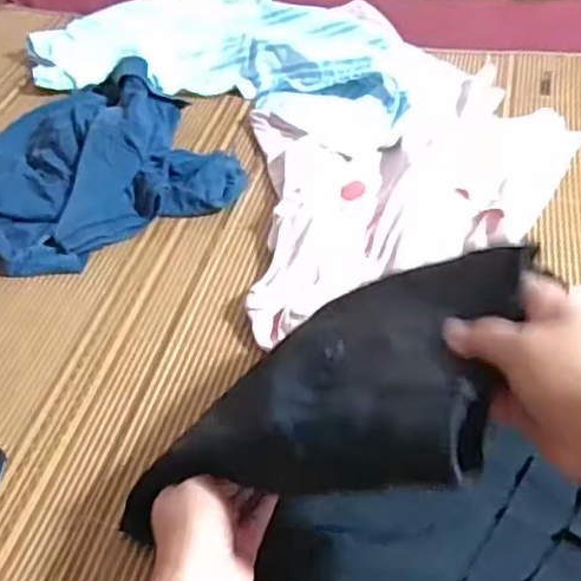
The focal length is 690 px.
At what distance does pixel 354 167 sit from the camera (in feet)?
2.949

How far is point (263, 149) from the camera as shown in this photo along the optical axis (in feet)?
3.051

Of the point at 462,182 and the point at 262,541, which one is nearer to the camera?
the point at 262,541

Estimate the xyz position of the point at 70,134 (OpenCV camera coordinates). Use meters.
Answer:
(-0.261, -0.176, 0.839)

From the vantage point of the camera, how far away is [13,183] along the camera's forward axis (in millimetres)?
806

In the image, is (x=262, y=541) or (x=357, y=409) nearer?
(x=357, y=409)

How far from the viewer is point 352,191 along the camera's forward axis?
839 mm

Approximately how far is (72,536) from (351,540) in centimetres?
21.2

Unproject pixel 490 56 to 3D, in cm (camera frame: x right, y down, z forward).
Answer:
(27.9, -32.1, 111.0)

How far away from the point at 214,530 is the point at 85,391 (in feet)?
0.845

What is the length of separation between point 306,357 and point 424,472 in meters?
0.149

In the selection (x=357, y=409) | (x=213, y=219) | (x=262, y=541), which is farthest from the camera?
(x=213, y=219)

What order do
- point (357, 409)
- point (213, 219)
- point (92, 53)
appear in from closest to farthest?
point (357, 409) < point (213, 219) < point (92, 53)

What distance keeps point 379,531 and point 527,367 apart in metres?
0.199

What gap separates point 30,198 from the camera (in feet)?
2.590

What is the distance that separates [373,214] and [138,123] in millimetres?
298

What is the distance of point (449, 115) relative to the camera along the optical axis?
39.21 inches

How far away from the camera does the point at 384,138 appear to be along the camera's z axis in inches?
37.04

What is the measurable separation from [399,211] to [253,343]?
24.9cm

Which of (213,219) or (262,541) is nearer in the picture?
(262,541)

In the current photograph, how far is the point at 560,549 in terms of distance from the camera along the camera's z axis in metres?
0.489

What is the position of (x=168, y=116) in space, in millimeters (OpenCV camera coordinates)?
(-159, -211, 923)

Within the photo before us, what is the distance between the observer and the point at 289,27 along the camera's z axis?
43.07 inches
